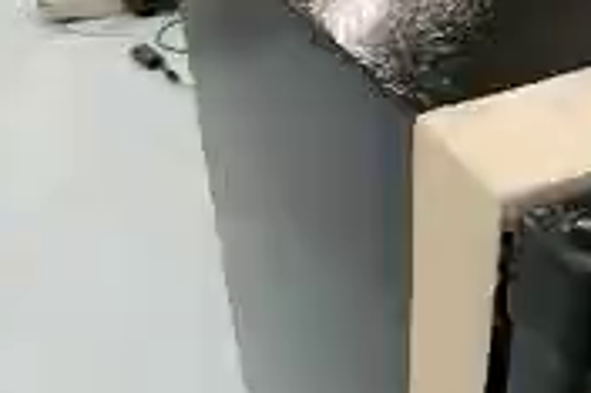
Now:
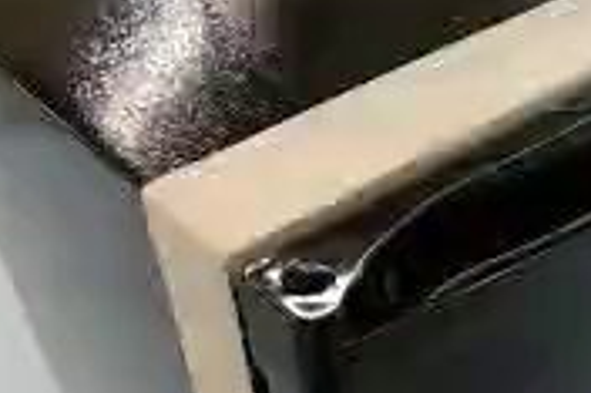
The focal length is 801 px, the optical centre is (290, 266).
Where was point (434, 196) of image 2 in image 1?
out of view
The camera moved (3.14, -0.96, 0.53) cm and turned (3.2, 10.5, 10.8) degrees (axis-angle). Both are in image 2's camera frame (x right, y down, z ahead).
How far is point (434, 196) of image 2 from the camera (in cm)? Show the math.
In image 1: out of view, so can't triangulate
Depth ≈ 23.0 cm
